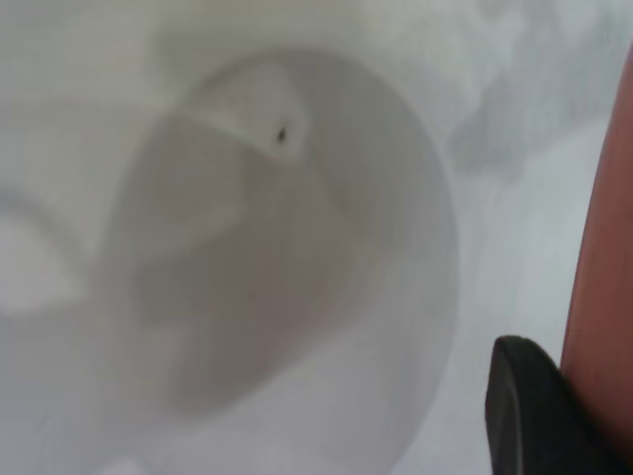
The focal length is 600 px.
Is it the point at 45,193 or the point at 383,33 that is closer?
the point at 45,193

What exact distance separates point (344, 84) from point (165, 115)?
3.43 inches

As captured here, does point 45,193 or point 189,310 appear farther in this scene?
point 189,310

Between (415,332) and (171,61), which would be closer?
(171,61)

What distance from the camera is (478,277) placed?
0.33 m

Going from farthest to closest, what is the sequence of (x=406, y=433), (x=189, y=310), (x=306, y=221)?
(x=406, y=433)
(x=306, y=221)
(x=189, y=310)

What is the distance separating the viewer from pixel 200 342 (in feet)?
0.74

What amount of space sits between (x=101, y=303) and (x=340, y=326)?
10.7 centimetres

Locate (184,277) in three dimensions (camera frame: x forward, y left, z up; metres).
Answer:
(0.221, 0.051, -0.012)

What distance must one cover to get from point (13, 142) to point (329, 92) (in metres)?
0.13

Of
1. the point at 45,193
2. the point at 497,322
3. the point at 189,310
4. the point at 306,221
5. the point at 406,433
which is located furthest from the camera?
the point at 497,322

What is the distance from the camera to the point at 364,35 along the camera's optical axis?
0.27 meters

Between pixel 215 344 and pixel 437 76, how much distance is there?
0.573 ft

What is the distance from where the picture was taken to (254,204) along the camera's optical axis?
23.9 cm

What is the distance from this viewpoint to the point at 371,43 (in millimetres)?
276

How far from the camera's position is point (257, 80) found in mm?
238

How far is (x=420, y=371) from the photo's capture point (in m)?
0.30

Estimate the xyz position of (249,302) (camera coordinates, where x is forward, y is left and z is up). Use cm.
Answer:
(23.9, 2.9, -2.3)

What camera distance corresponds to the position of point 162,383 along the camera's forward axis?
0.713 ft

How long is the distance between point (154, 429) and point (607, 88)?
1.200ft

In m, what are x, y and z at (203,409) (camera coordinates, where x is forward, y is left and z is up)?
(0.228, 0.045, -0.062)

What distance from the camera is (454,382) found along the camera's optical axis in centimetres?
32.0

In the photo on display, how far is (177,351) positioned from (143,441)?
0.107 feet
